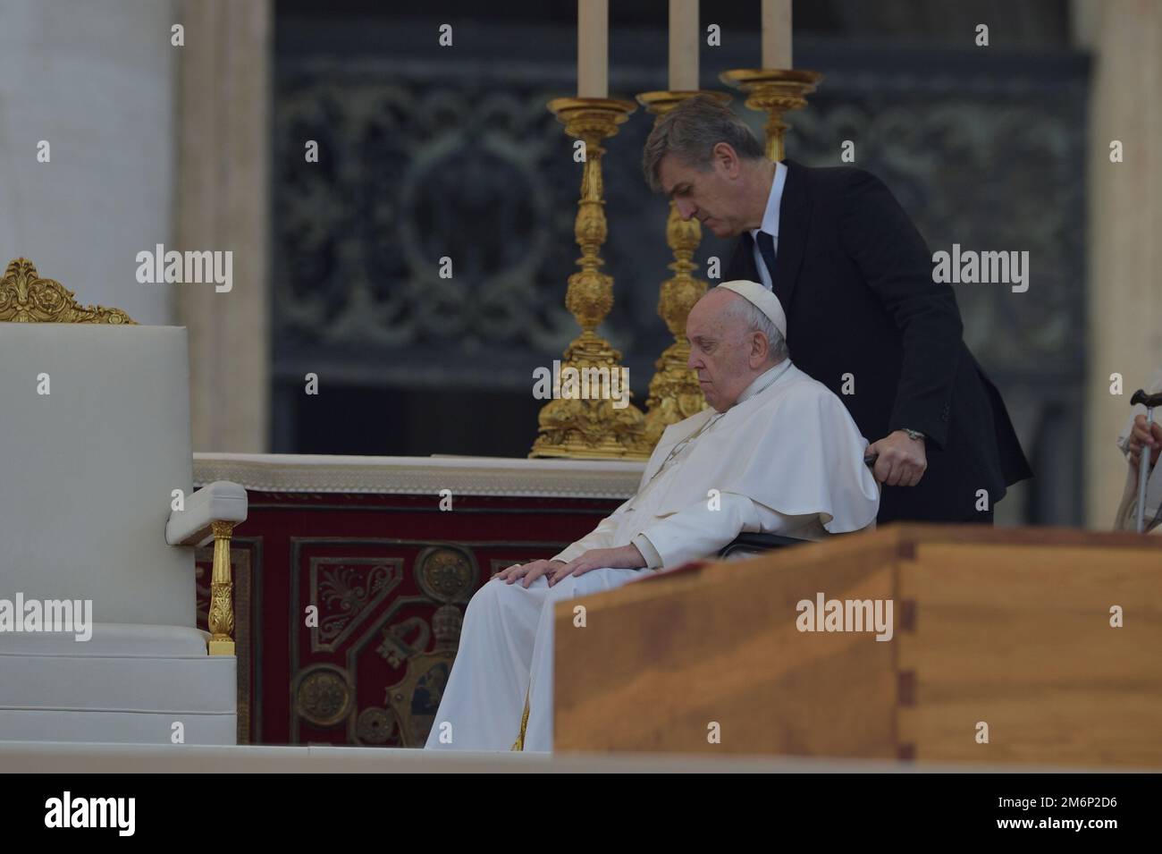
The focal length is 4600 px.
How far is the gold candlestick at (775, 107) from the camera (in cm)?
1228.9
